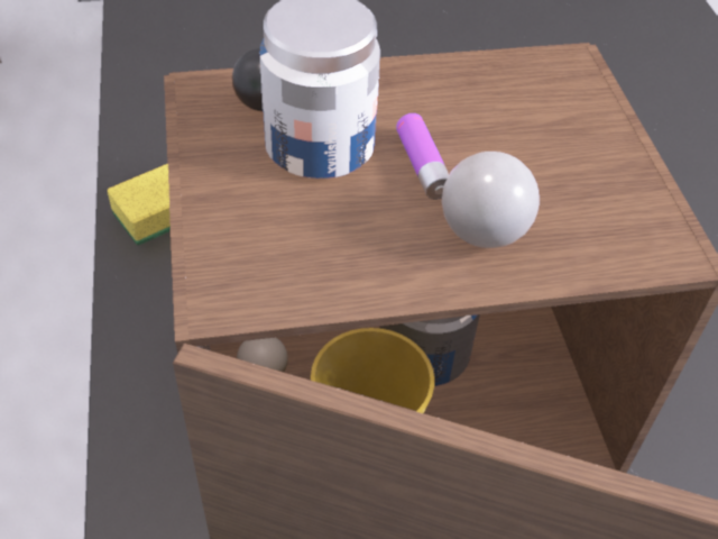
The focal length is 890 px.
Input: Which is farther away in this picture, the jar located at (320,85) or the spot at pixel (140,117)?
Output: The spot at pixel (140,117)
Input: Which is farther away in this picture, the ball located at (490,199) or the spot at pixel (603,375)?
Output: The spot at pixel (603,375)
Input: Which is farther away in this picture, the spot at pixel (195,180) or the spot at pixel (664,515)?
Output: The spot at pixel (195,180)
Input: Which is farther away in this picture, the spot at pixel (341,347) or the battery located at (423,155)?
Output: The spot at pixel (341,347)
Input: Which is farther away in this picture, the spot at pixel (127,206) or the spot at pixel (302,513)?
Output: The spot at pixel (127,206)
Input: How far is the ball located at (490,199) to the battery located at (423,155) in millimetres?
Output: 83mm
